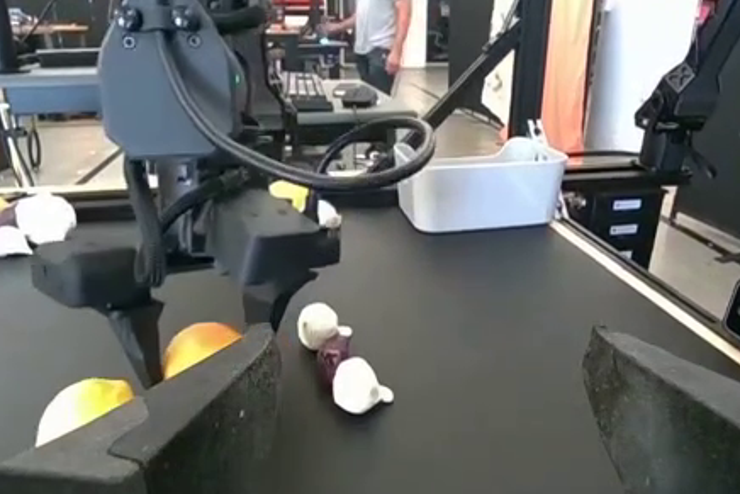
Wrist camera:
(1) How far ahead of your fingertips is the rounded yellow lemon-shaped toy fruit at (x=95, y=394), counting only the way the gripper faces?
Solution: About 16.2 cm.
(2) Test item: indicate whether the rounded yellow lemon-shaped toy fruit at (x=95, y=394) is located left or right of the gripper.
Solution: Left.
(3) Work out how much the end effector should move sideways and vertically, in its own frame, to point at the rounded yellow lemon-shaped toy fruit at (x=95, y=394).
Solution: Left 17.2 cm, down 12.2 cm.
